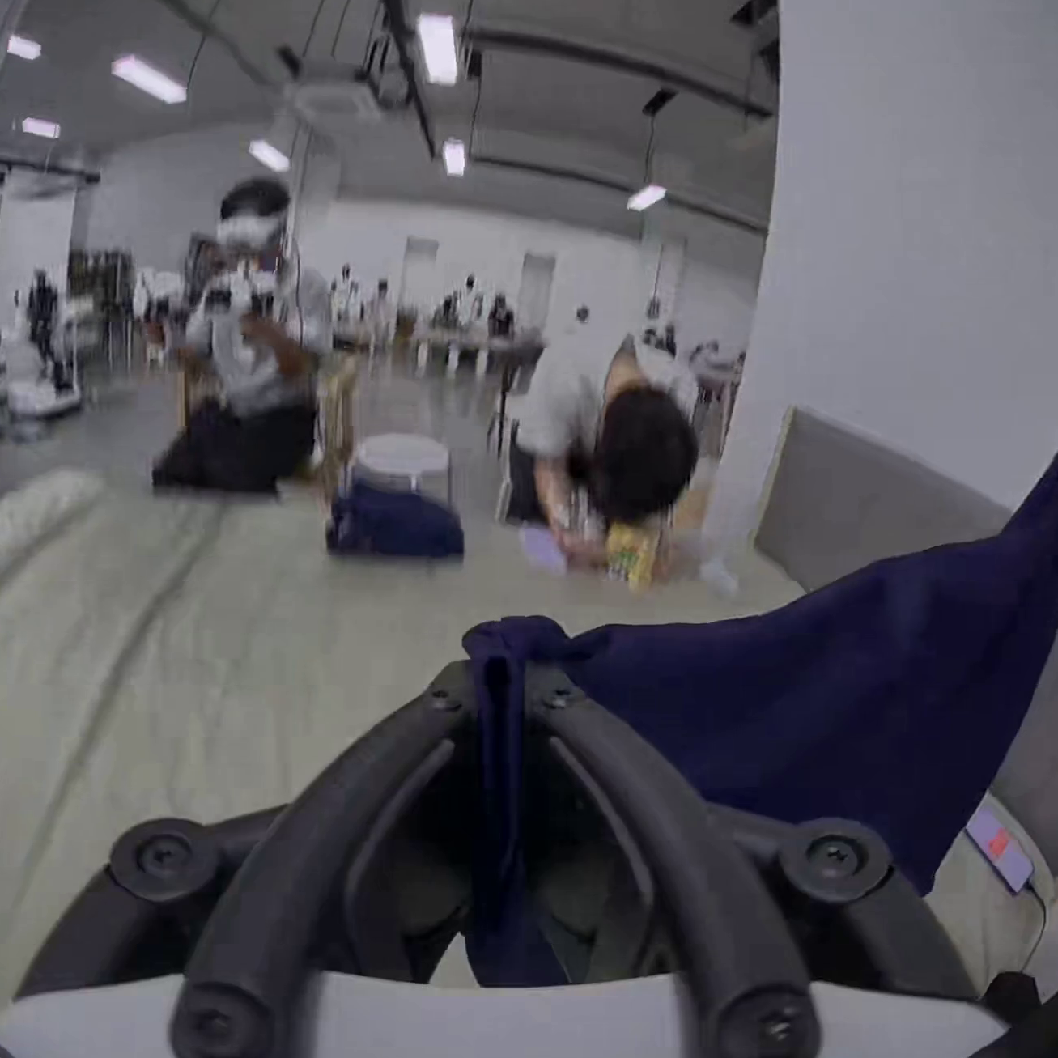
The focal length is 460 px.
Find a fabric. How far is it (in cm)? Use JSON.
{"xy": [372, 523], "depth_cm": 81.7}
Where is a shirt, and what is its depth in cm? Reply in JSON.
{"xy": [561, 410], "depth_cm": 101.8}
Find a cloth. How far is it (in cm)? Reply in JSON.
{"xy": [221, 449], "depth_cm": 103.8}
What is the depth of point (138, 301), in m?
0.800
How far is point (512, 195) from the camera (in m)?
8.039
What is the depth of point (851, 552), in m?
0.774
